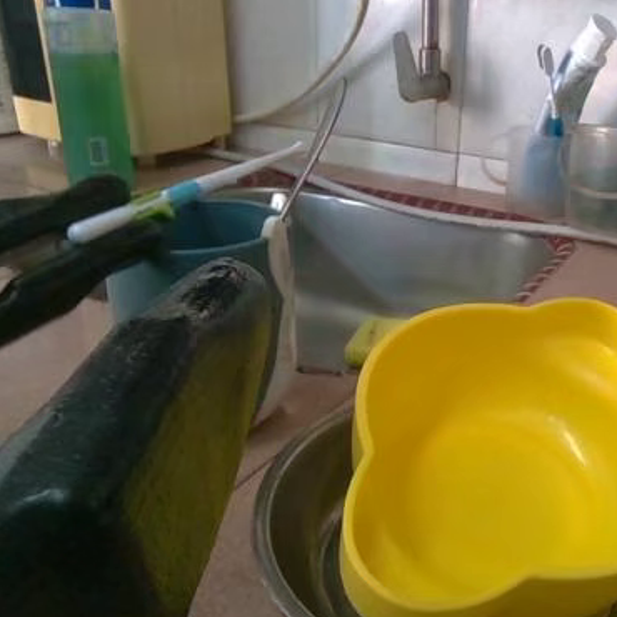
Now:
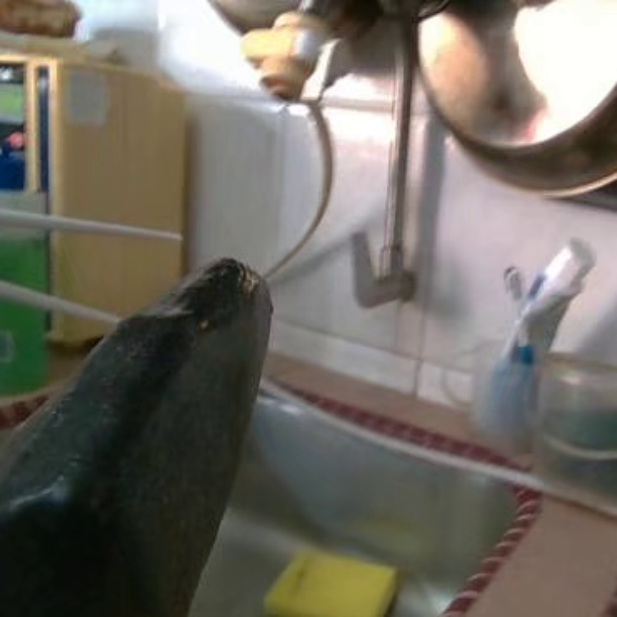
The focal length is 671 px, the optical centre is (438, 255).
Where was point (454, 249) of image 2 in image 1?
[485, 47]
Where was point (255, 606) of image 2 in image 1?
[338, 355]
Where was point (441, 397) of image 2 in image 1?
[479, 184]
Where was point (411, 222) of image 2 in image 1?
[444, 24]
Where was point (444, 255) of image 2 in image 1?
[476, 54]
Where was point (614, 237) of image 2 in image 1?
out of view
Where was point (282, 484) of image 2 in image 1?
[346, 265]
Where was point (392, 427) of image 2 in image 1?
[439, 205]
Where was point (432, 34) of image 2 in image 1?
out of view
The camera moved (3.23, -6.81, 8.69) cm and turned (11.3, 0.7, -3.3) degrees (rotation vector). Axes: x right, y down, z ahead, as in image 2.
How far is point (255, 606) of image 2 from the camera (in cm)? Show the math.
Match in image 1: (338, 355)
Lens distortion: small
With the camera's turn undone = (338, 355) rotated by (-11.3, -0.7, 3.3) degrees = (315, 490)
Disparity in y = 490 - 606 = -116 px
Pixels from centre = 490 - 255 = 235 px
Depth = (focal length * move down - pixels from centre * move ahead) / disparity = (671 * (-6.81) - 235 * 8.69) / (-116) = (-4569.51 - 2042.15) / (-116) = -6611.66 / (-116) = 57.0 cm
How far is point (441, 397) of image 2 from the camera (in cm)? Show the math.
Match in image 1: (479, 184)
Lens distortion: small
With the camera's turn undone = (479, 184) rotated by (-11.3, -0.7, 3.3) degrees = (471, 319)
Disparity in y = 319 - 397 = -78 px
Pixels from centre = 319 - 255 = 64 px
Depth = (focal length * move down - pixels from centre * move ahead) / disparity = (671 * (-6.81) - 64 * 8.69) / (-78) = (-4569.51 - 556.16) / (-78) = -5125.67 / (-78) = 65.7 cm
